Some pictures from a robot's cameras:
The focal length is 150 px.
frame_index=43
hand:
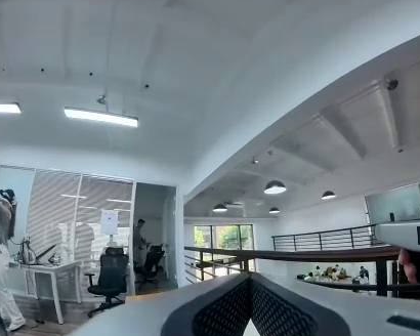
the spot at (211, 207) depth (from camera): 21 feet
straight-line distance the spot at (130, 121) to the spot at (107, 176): 4 feet
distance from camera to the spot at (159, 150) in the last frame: 12 feet
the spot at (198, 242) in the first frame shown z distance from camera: 20 feet
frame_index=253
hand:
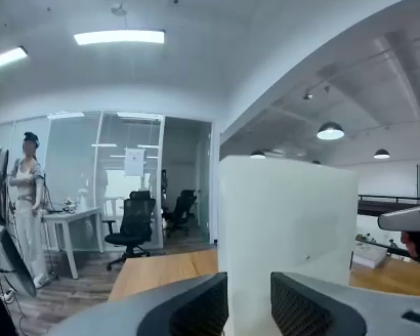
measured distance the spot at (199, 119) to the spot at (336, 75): 9 feet
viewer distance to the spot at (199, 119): 10 feet
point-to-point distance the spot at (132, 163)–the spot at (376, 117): 21 feet
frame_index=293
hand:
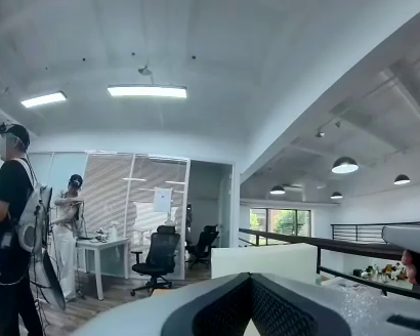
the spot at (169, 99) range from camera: 11 feet
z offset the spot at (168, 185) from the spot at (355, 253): 8 feet
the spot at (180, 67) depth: 9 feet
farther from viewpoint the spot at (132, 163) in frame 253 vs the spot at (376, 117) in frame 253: the spot at (376, 117) in frame 253
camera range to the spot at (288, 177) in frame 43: 19 feet
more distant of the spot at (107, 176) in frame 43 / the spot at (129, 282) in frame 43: the spot at (107, 176) in frame 43
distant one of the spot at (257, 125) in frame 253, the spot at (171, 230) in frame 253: the spot at (257, 125) in frame 253
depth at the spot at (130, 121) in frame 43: 7 feet
